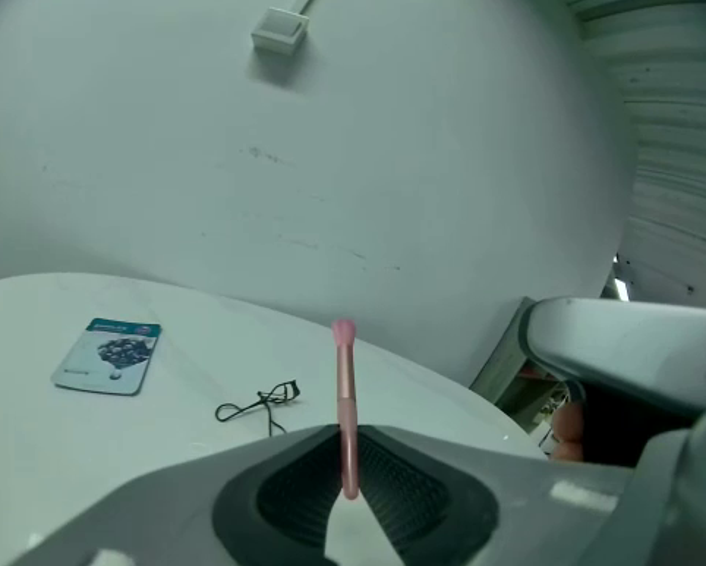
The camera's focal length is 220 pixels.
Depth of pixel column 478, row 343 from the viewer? 71.9 cm
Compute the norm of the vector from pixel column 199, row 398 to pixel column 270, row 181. 39.5 cm
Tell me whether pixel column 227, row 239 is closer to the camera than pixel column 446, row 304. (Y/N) Y
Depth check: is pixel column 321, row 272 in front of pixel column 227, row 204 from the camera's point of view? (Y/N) N
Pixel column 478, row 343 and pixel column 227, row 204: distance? 85.5 cm
